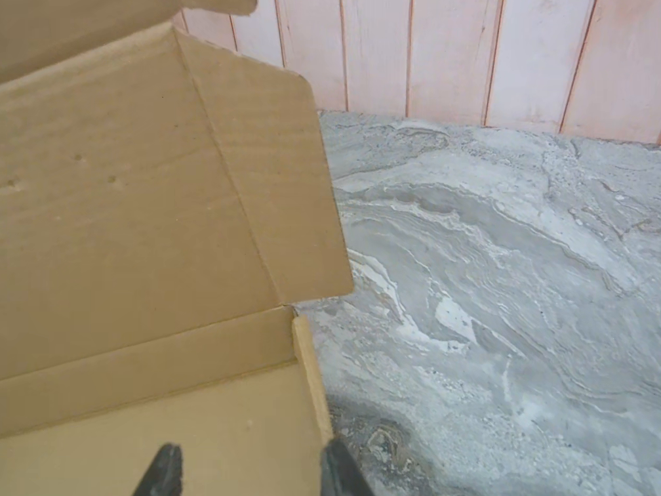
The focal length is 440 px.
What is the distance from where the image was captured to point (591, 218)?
15.20 inches

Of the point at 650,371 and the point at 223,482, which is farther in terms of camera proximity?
the point at 650,371

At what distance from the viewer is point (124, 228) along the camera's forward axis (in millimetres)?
193

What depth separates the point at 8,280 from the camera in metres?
0.196

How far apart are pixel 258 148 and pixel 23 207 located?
0.108 metres

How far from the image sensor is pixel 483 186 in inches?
16.55

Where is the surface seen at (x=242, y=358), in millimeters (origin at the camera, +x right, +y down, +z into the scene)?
(-58, 65, 278)

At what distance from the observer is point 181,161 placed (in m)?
0.175

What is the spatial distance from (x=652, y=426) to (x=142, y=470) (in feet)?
0.971

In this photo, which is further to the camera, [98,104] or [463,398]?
[463,398]

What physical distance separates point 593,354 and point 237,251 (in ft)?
0.788

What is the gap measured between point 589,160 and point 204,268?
1.180 feet

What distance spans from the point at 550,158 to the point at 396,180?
132 mm

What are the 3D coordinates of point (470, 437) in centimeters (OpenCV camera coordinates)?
(7.9, 10.5, 29.2)

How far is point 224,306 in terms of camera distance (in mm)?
238

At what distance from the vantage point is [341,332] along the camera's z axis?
1.118 feet

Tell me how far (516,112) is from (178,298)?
377mm

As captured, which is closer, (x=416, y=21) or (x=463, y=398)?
(x=463, y=398)

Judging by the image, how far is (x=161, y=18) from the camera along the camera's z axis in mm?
138

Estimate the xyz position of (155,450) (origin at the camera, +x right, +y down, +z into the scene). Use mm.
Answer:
(-113, 121, 274)

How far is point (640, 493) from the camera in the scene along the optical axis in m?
0.272

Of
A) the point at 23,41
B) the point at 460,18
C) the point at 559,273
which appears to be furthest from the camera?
the point at 460,18

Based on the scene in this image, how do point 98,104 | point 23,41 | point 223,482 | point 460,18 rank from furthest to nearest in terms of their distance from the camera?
point 460,18 > point 223,482 > point 98,104 > point 23,41
